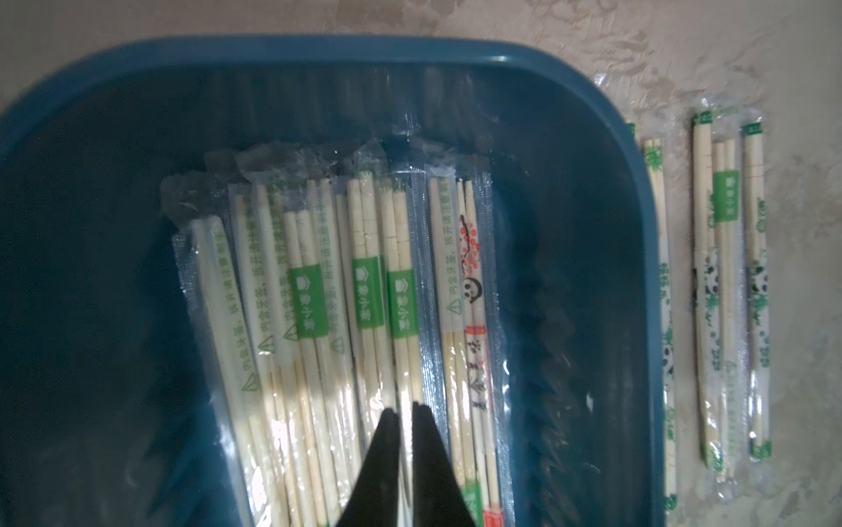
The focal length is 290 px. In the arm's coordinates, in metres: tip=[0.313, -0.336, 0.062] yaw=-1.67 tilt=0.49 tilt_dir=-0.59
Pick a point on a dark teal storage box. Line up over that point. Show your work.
Dark teal storage box: at (112, 454)
Going straight down, the gripper lands at: (393, 381)
Gap right in the image ≈ -0.085 m
Gap up in the image ≈ -0.001 m
Image right, in the arm's axes = (cos(yaw), sin(yaw)) = (cos(-1.67), sin(-1.67)) = (-0.099, -0.995)
Image up, in the arm's axes = (-sin(yaw), cos(yaw)) = (0.995, -0.099)
Move = gap right · image right + gap up · image up = -0.085 · (-0.099, -0.995) + (-0.001) · (0.995, -0.099) = (0.007, 0.085) m
New position = tip + move = (0.313, -0.336) + (0.007, 0.085) = (0.320, -0.251) m
Distance to move = √(0.007² + 0.085²) = 0.085 m
Lined up before moving (within 0.02 m)? 0.085 ≥ 0.02, so no
